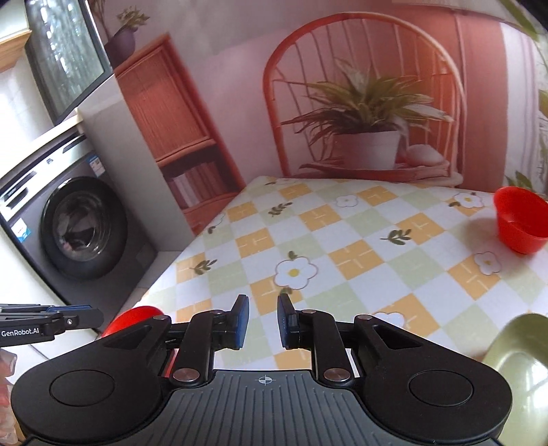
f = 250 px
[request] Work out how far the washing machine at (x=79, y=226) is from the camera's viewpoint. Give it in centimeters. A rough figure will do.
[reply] 107
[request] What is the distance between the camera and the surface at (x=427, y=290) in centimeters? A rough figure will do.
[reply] 24
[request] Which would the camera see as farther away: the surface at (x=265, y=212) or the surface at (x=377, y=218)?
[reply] surface at (x=265, y=212)
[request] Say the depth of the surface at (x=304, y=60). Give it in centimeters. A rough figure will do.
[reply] 38
